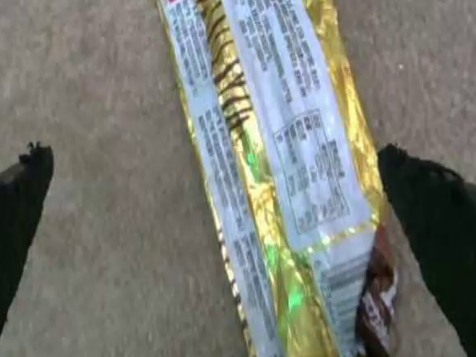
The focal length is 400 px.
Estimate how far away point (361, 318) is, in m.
0.15
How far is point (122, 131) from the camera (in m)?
0.19
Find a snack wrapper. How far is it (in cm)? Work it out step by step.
Position in the image: (267, 136)
Endpoints: (200, 163), (365, 119)
Apparent size = sqrt((365 - 200)^2 + (163 - 119)^2) = 171 px
True size: about 7.0 cm
Distance = focal length * true size / apparent size = 400 * 7.0 / 171 = 16.4 cm
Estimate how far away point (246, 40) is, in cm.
17.7
